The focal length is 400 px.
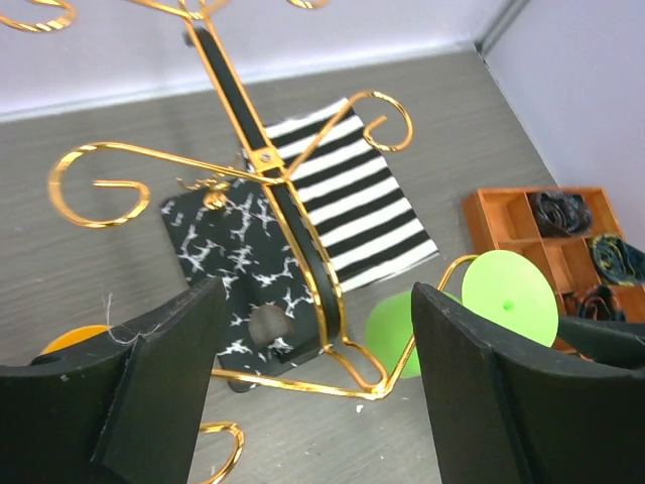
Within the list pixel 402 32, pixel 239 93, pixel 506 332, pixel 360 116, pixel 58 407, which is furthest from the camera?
pixel 402 32

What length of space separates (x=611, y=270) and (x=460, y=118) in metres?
0.357

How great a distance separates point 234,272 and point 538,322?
0.348 m

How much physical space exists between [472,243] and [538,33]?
433 mm

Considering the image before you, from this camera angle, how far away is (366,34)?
67.8 centimetres

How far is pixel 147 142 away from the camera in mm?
550

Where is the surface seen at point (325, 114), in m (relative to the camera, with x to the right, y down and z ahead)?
(0.003, -0.203, 0.621)

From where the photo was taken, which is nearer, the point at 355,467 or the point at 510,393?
the point at 510,393

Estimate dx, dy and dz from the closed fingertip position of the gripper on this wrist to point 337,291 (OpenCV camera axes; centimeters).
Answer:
(1.1, 1.3, 9.9)

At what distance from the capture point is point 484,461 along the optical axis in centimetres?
8.4

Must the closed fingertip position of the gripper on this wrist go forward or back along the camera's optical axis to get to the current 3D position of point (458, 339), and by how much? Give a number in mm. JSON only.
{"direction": "back", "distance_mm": 50}

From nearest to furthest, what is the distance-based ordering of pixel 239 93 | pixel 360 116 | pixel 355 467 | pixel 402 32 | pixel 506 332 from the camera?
1. pixel 506 332
2. pixel 239 93
3. pixel 355 467
4. pixel 360 116
5. pixel 402 32

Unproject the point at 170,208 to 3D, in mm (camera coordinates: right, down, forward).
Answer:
(-195, -46, 507)

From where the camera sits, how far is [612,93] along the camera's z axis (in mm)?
650

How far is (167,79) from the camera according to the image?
58.5cm

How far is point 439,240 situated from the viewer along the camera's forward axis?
0.615 metres

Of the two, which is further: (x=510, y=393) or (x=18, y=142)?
(x=18, y=142)

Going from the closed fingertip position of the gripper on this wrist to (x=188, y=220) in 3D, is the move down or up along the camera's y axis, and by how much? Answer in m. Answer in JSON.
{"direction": "up", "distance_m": 0.047}

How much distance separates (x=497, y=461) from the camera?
7.9cm

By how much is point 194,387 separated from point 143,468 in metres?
0.032

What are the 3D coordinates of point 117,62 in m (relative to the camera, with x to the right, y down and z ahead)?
(-0.278, -0.246, 0.530)

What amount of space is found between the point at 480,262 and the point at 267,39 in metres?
0.505

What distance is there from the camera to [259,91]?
627 millimetres

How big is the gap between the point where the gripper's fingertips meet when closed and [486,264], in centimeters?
16.4

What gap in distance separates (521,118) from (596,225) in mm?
248

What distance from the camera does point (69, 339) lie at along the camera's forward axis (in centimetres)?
30.2

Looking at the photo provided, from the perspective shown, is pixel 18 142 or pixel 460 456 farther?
pixel 18 142
